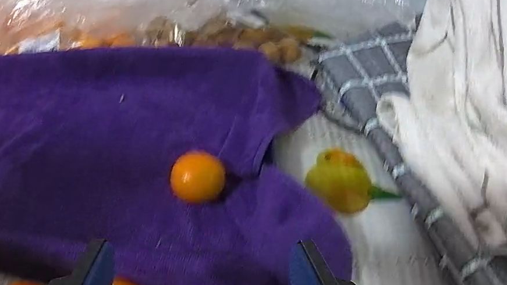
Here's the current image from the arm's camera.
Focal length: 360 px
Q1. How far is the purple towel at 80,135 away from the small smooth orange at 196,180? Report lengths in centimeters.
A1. 12.2 cm

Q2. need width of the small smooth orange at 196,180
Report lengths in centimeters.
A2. 3.5 cm

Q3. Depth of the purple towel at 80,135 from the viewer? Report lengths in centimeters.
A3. 28.8 cm

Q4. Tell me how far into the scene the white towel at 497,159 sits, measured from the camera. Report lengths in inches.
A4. 6.9 in

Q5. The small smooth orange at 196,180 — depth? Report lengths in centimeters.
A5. 22.3 cm

